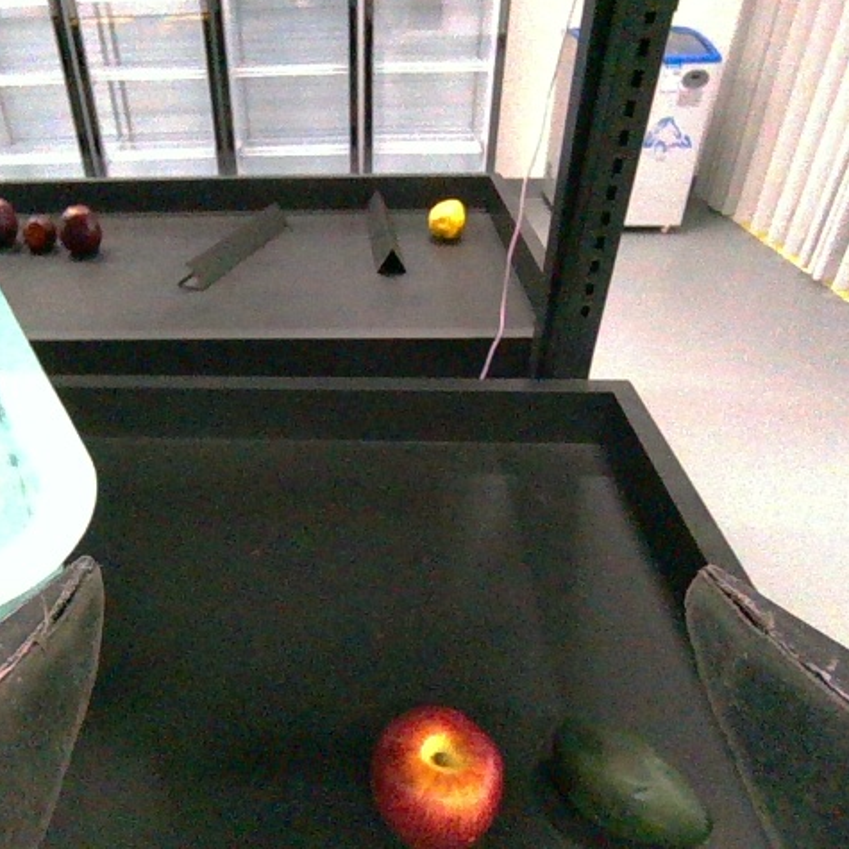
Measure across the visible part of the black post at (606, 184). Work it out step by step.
Physical span ≈ 6.9 cm
Edge pixels: (559, 177), (632, 188)
Span in the image = √((632 - 559)² + (188 - 177)²) = 74 px
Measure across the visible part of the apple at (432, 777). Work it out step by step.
Physical span ≈ 7.9 cm
Edge pixels: (372, 777), (503, 777)
Span in the image = 503 - 372 = 131 px
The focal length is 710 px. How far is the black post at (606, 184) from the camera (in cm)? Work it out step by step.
Depth = focal length × physical span / span in the image = 710 × 6.9 / 74 = 66.2 cm
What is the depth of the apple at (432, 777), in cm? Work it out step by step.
Depth = focal length × physical span / span in the image = 710 × 7.9 / 131 = 42.8 cm
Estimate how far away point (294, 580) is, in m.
0.63
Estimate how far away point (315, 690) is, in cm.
53.7
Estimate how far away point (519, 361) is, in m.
0.87
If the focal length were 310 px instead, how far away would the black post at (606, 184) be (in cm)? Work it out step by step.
Depth = focal length × physical span / span in the image = 310 × 6.9 / 74 = 28.9 cm
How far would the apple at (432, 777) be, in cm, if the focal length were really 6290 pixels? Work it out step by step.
Depth = focal length × physical span / span in the image = 6290 × 7.9 / 131 = 379.3 cm
